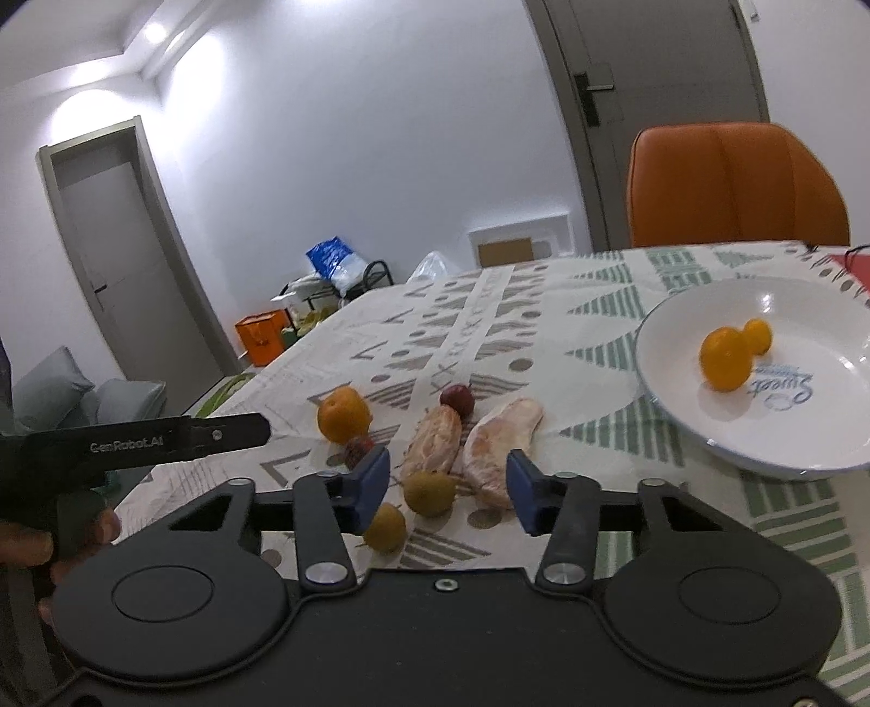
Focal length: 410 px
estimated width of the yellow-green round fruit @ (430, 492): 3 centimetres
distance camera to the yellow fruit @ (726, 359): 20 centimetres
the yellow fruit @ (726, 359) → the dark red fruit @ (457, 396) length: 18 centimetres
